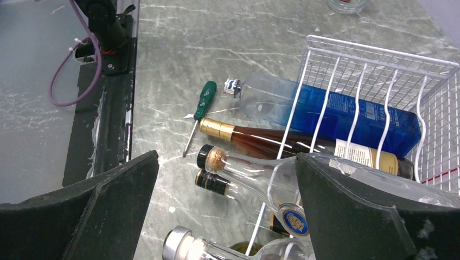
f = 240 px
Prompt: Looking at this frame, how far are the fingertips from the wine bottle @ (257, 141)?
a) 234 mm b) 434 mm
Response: a)

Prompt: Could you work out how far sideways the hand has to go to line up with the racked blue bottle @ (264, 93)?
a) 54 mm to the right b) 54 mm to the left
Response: a)

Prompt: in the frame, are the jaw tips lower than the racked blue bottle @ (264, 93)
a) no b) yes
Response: b)

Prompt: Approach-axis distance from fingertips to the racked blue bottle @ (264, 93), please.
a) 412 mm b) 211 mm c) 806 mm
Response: b)

